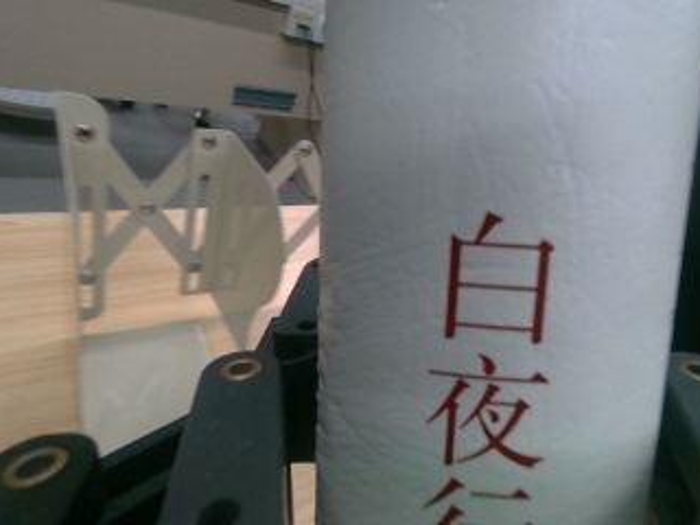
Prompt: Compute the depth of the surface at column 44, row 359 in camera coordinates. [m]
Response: That's 0.326m.

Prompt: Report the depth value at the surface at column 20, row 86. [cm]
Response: I'd say 127.3cm.

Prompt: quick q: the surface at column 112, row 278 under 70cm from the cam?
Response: yes

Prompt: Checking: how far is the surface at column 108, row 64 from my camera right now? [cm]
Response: 132.3cm, roughly.

